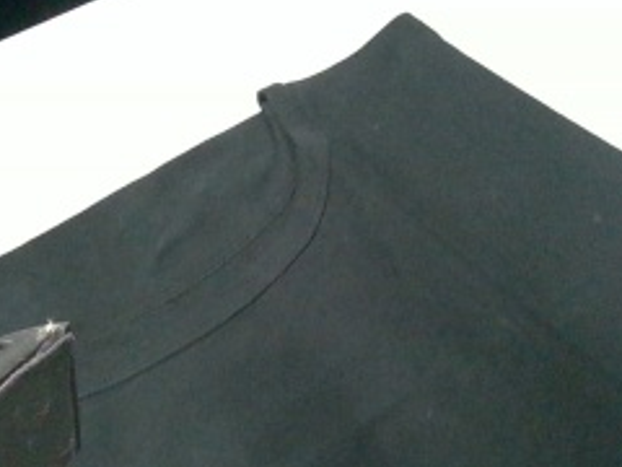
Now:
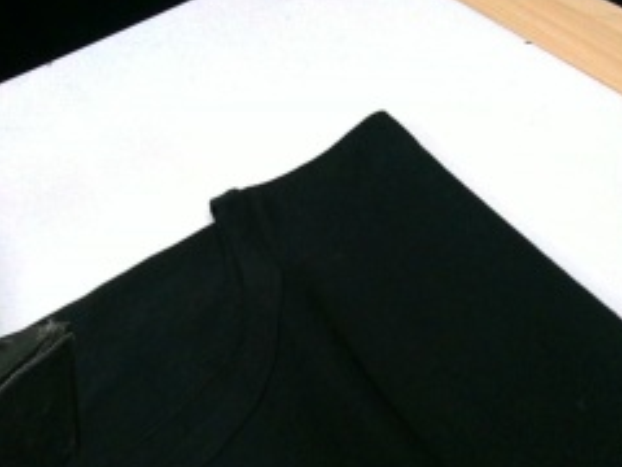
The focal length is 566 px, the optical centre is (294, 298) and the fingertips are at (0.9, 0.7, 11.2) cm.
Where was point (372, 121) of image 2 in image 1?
[398, 21]
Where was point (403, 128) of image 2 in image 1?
[427, 27]
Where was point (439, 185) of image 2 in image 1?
[465, 71]
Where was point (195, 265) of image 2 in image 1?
[247, 144]
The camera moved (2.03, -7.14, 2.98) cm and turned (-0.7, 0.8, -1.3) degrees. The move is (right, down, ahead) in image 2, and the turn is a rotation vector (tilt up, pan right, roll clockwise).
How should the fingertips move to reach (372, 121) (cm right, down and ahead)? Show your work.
Match in image 1: (398, 21)
Lens distortion: small
Without the rotation = (398, 21) rotated by (0.7, -0.8, 1.3) degrees = (397, 15)
Disparity in y = 15 - 121 = -106 px
Pixels from centre = 15 - 298 = -283 px
Depth = (focal length × move down - pixels from centre × move ahead) / disparity = (566 × (-7.14) - (-283) × 2.98) / (-106) = (-4041.24 - (-843.34)) / (-106) = -3197.9 / (-106) = 30.2 cm
Right of the camera = (x - centre x) × depth / focal length = (372 - 294) × 30.2 / 566 = 4.2 cm
Down from the camera = (y - centre y) × depth / focal length = (121 - 298) × 30.2 / 566 = -9.4 cm
From the fingertips = (right, down, depth) - fingertips = (4.2, -9.4, 30.2) - (0.9, 0.7, 11.2) = (3.3, -10.1, 19.0) cm
Would closing now pinch that exact spot? no
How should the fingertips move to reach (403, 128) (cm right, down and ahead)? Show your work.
Match in image 1: (427, 27)
Lens distortion: small
Without the rotation = (427, 27) rotated by (0.7, -0.8, 1.3) degrees = (426, 22)
Disparity in y = 22 - 128 = -106 px
Pixels from centre = 22 - 298 = -276 px
Depth = (focal length × move down - pixels from centre × move ahead) / disparity = (566 × (-7.14) - (-276) × 2.98) / (-106) = (-4041.24 - (-822.48)) / (-106) = -3218.76 / (-106) = 30.4 cm
Right of the camera = (x - centre x) × depth / focal length = (403 - 294) × 30.4 / 566 = 5.9 cm
Down from the camera = (y - centre y) × depth / focal length = (128 - 298) × 30.4 / 566 = -9.1 cm
From the fingertips = (right, down, depth) - fingertips = (5.9, -9.1, 30.4) - (0.9, 0.7, 11.2) = (5.0, -9.8, 19.2) cm
Would closing now pinch that exact spot? no
